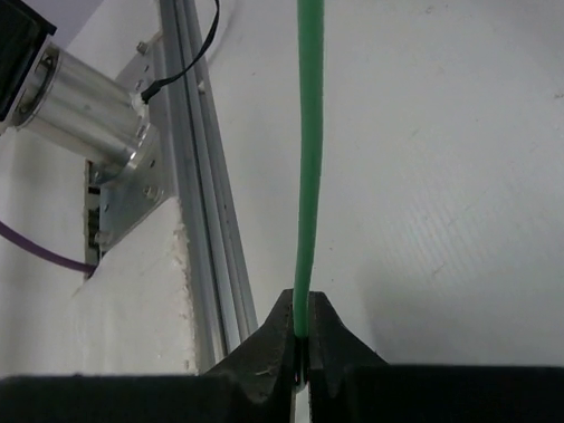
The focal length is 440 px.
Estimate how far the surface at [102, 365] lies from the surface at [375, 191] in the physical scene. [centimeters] Roughly 21.4 cm.
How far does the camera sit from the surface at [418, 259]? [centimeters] Roughly 17.1 cm.
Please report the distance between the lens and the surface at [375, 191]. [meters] Roughly 0.196 m.
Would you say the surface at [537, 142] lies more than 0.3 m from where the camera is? No.
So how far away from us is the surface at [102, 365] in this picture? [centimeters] Roughly 28.7 cm.
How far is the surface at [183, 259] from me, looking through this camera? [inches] Roughly 10.5 in.
